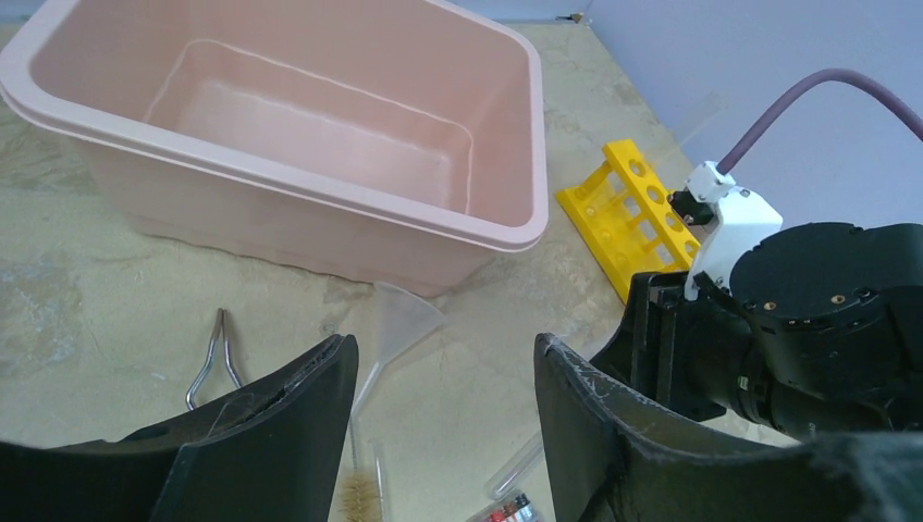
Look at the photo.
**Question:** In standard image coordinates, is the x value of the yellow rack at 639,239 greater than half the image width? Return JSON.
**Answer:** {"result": "yes"}

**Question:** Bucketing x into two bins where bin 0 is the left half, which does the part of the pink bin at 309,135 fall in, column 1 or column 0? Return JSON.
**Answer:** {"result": "column 0"}

